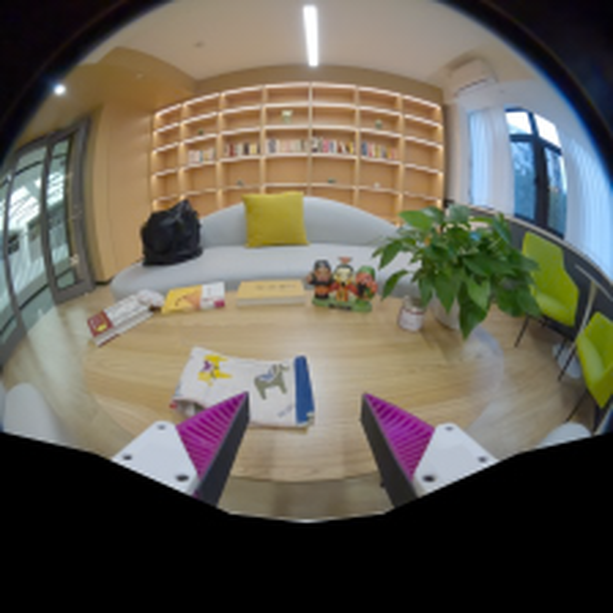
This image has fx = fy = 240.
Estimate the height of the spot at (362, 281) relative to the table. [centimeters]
8.7 cm
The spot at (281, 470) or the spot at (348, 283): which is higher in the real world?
the spot at (348, 283)
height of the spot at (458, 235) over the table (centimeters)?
26.5 cm
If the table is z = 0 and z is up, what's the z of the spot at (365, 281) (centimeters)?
8.8 cm
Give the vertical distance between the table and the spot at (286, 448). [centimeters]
0.0 cm
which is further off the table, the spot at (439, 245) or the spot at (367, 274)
the spot at (439, 245)
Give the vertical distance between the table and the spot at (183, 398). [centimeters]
4.0 cm
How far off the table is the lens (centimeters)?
33.1 cm
